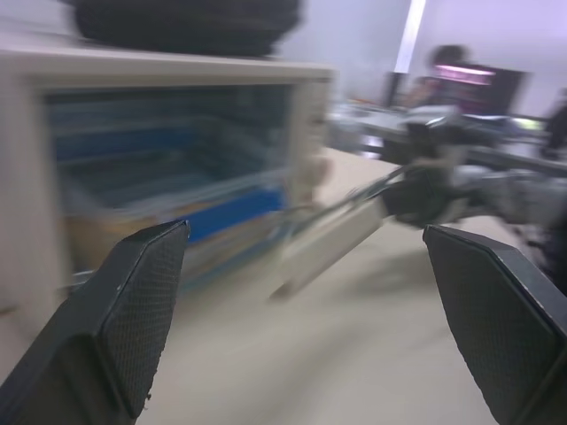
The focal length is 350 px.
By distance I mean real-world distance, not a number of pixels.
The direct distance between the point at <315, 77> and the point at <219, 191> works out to 13.6 cm.
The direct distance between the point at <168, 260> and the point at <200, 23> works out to 25.2 cm.
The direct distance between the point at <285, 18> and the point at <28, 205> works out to 28.0 cm.
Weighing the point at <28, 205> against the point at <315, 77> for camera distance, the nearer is the point at <28, 205>.
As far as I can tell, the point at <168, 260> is 8.5 cm from the camera.
